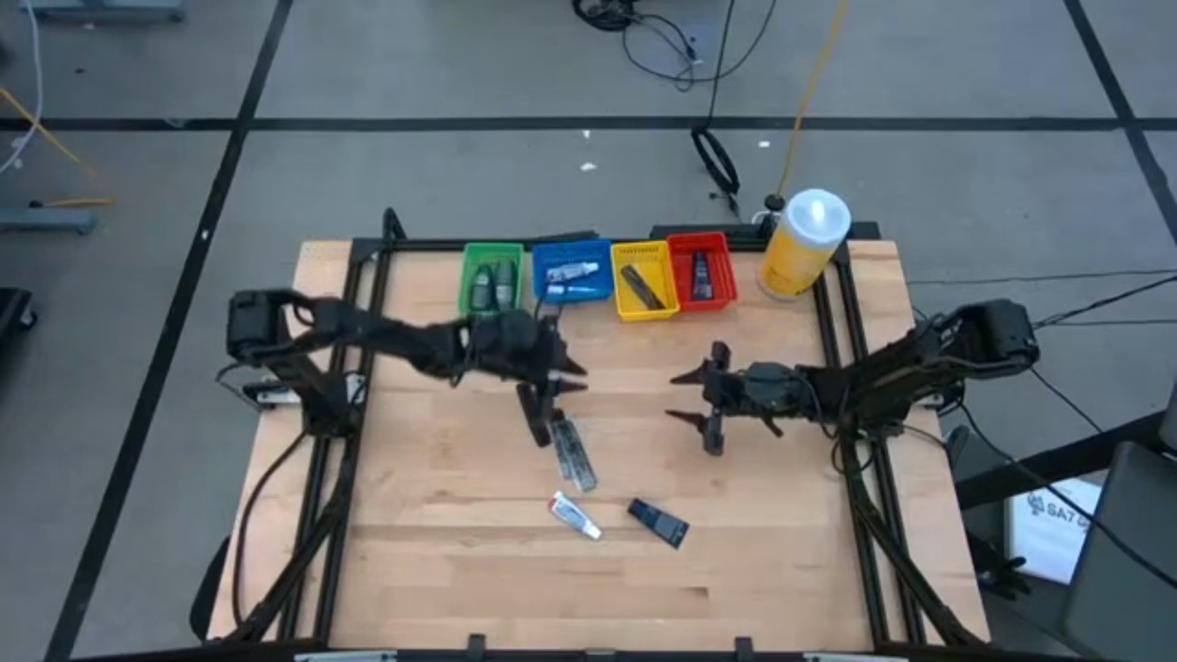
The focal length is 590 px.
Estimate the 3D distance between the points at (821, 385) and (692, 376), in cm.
19.7
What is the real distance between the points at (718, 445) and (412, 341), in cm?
47.2
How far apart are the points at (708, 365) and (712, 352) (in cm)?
2.2
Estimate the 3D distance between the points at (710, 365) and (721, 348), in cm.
3.2
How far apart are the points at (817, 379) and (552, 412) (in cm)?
39.7
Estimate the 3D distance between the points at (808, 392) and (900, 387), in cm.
13.4
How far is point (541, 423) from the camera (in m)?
0.90
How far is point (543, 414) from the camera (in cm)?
88.5
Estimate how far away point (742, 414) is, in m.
0.91
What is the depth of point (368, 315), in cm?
75.5
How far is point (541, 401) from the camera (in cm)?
89.5
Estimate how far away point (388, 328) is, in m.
0.77
